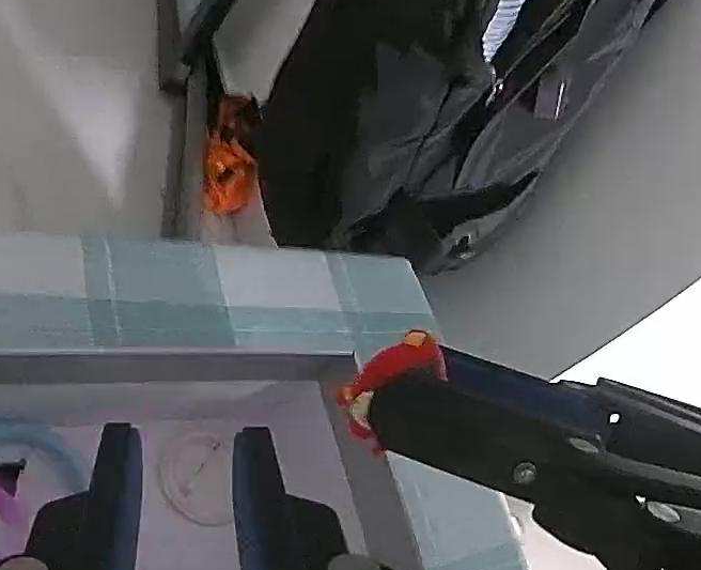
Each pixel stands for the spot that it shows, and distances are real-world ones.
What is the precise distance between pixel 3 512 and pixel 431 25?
0.376 meters

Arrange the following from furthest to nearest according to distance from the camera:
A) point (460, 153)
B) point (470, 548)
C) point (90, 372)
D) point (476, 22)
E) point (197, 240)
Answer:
point (197, 240)
point (460, 153)
point (476, 22)
point (470, 548)
point (90, 372)

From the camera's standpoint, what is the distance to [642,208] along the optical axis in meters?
0.483

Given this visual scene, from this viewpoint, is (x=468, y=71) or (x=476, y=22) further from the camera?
(x=468, y=71)

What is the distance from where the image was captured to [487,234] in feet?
1.774

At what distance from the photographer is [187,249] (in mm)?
312

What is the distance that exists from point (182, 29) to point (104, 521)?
1147 millimetres

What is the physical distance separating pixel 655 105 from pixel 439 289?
0.276m

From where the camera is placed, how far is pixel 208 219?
0.892m

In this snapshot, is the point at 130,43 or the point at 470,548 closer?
the point at 470,548

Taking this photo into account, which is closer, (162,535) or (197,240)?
(162,535)

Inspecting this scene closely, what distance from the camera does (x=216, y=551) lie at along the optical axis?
0.783 ft

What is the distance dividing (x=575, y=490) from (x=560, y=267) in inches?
17.49

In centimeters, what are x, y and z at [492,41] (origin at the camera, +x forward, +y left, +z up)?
(44.1, -10.7, 16.9)

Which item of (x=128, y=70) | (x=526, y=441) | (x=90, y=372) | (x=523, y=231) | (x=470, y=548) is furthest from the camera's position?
(x=128, y=70)

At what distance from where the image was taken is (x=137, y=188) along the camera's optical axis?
0.910m

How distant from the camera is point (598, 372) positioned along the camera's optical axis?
54.6cm

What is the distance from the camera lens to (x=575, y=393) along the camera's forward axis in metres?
0.174

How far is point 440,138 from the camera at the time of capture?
496 millimetres

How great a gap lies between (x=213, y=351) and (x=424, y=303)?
0.216 metres

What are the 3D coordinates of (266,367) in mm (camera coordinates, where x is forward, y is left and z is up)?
(239, 30, -30)

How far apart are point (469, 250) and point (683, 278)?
0.174 metres

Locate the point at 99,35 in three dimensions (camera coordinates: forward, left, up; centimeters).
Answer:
(106.7, 43.3, 45.6)
